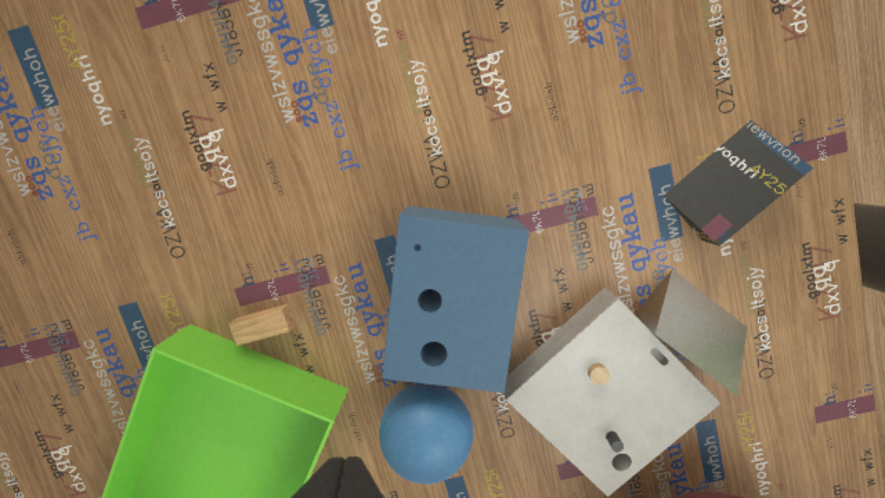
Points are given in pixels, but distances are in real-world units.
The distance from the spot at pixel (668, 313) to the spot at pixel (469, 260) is 0.164 meters.
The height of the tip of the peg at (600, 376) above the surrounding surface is 0.007 meters.
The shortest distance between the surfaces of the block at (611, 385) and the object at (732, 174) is 0.079 meters.
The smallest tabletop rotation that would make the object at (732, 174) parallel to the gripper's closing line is 42 degrees.
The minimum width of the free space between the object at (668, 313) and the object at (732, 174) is 0.031 meters.
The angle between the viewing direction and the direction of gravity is 11 degrees.
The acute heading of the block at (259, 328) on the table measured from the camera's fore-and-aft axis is 70 degrees.
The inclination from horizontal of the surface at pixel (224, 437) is 0 degrees.
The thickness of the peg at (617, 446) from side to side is 0.009 meters.
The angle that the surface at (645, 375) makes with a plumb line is 90 degrees.
